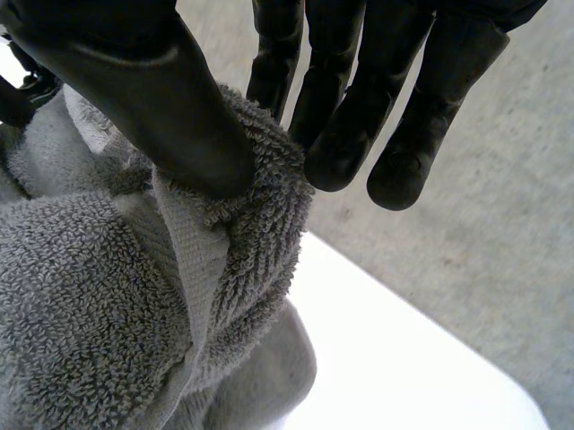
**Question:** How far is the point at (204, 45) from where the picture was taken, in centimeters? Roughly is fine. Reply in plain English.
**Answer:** The range from the camera to the point at (204, 45) is 76 cm.

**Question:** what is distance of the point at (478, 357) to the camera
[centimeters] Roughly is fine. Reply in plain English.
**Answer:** The z-distance from the camera to the point at (478, 357) is 61 cm.

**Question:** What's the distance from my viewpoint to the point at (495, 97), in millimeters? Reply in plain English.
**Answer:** The point at (495, 97) appears at a camera distance of 574 mm.

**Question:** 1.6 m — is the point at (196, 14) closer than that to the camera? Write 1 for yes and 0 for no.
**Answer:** 1

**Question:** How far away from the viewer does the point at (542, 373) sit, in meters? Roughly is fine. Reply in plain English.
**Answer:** The depth of the point at (542, 373) is 0.60 m.

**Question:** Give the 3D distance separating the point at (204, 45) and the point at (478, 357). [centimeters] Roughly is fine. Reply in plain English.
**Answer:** The straight-line distance between the point at (204, 45) and the point at (478, 357) is 81 cm.

